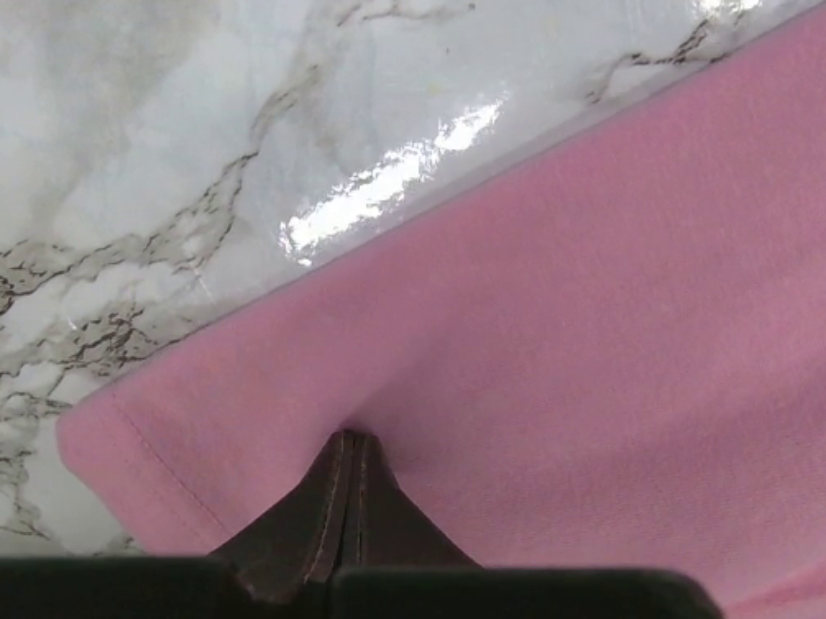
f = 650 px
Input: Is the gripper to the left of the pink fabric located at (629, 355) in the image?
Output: yep
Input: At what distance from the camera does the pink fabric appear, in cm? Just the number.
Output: 12.7
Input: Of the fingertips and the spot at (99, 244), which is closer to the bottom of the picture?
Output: the fingertips
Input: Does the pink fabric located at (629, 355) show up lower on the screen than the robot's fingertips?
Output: nope
